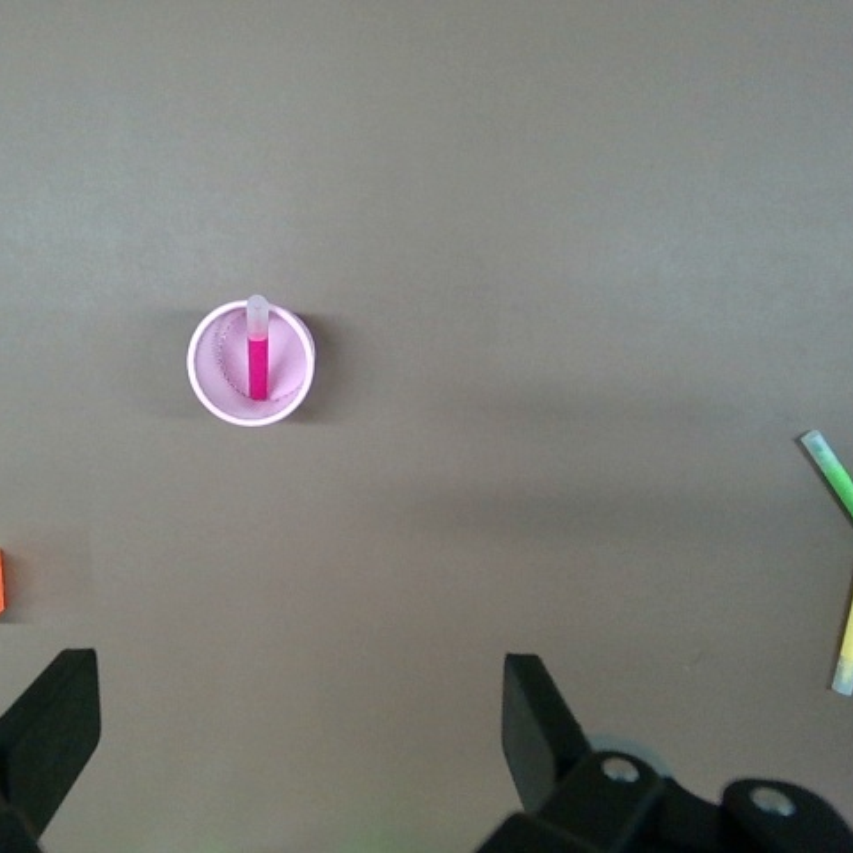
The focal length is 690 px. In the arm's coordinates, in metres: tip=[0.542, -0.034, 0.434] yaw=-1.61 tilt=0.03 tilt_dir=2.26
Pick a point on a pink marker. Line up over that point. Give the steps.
Pink marker: at (256, 356)
Where the gripper would land: (345, 451)
Error right in the picture ≈ -0.062 m
Error up in the picture ≈ 0.083 m
Picture right, in the arm's axes = (cos(yaw), sin(yaw)) = (cos(-1.61), sin(-1.61)) = (-0.039, -0.999)
Picture up, in the arm's axes = (-sin(yaw), cos(yaw)) = (0.999, -0.039)
Move = error right × picture right + error up × picture up = -0.062 × (-0.039, -0.999) + 0.083 × (0.999, -0.039) = (0.085, 0.059) m
Target = tip + move = (0.542, -0.034) + (0.085, 0.059) = (0.627, 0.025) m
Length of the move = √(0.085² + 0.059²) = 0.103 m
Lined up before moving (within 0.02 m)? 0.103 ≥ 0.02, so no
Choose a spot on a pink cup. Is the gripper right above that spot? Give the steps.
Pink cup: at (207, 382)
Where the gripper would land: (345, 451)
Error right in the picture ≈ -0.102 m
Error up in the picture ≈ 0.064 m
Picture right, in the arm's axes = (cos(yaw), sin(yaw)) = (cos(-1.61), sin(-1.61)) = (-0.039, -0.999)
Picture up, in the arm's axes = (-sin(yaw), cos(yaw)) = (0.999, -0.039)
Move = error right × picture right + error up × picture up = -0.102 × (-0.039, -0.999) + 0.064 × (0.999, -0.039) = (0.068, 0.099) m
Target = tip + move = (0.542, -0.034) + (0.068, 0.099) = (0.610, 0.065) m
Length of the move = √(0.068² + 0.099²) = 0.120 m
Lined up (within 0.02 m)? 0.120 ≥ 0.02, so no
